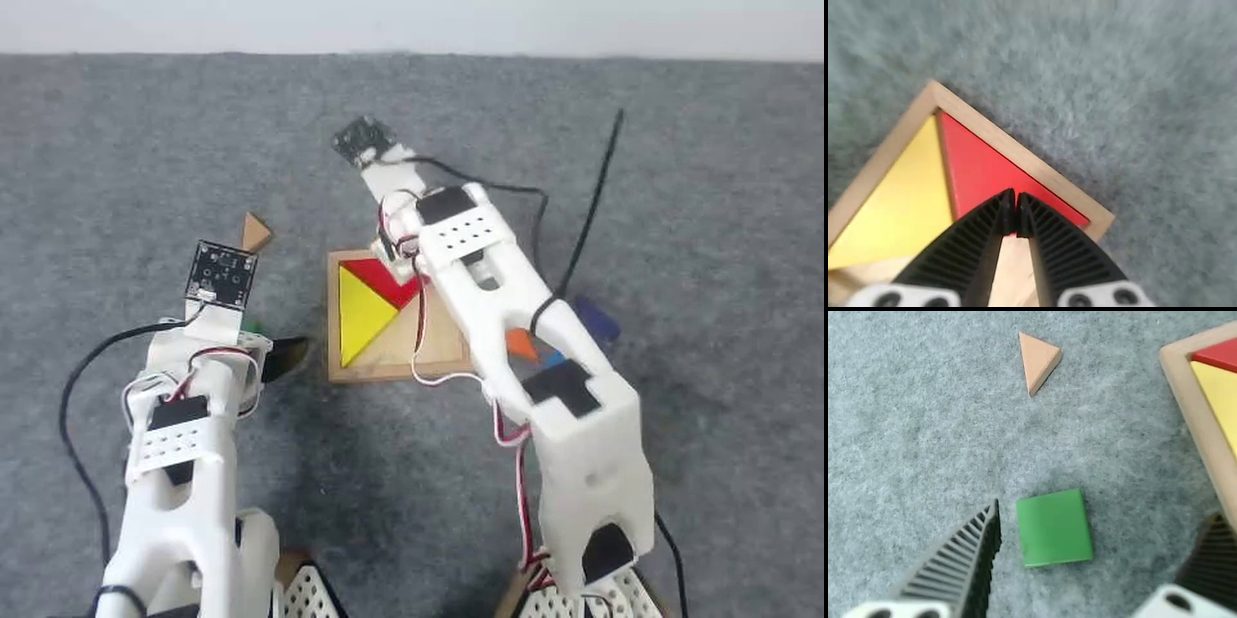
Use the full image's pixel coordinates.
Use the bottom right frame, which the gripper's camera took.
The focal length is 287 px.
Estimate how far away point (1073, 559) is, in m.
0.140
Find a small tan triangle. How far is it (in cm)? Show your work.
Pixel: (1038, 357)
Edge pixels: (1023, 364), (1061, 358)
Span in the image = √((1061 - 1023)² + (364 - 358)²) = 38 px
Real span ≈ 2.3 cm
Depth = focal length × real span / span in the image = 287 × 2.3 / 38 = 17.4 cm
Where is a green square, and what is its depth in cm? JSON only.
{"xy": [1055, 528], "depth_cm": 14.5}
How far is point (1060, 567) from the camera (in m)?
0.150
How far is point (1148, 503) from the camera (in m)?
0.143
